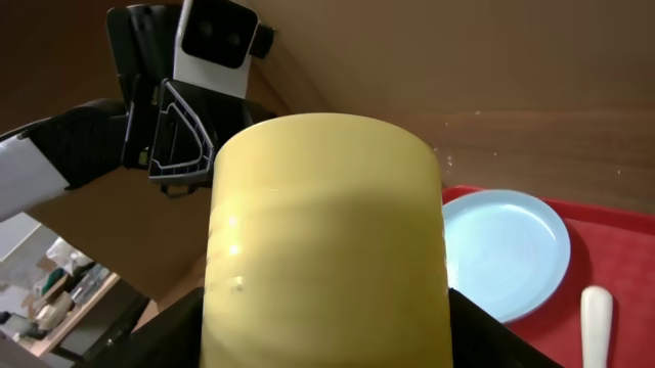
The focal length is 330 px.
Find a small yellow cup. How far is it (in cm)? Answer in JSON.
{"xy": [325, 285], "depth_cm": 6.6}
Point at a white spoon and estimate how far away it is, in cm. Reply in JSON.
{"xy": [597, 296], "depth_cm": 29.7}
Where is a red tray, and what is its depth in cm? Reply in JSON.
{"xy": [610, 233], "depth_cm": 33.3}
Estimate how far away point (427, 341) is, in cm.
7.1
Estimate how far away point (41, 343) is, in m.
1.78
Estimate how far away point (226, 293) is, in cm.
7.3
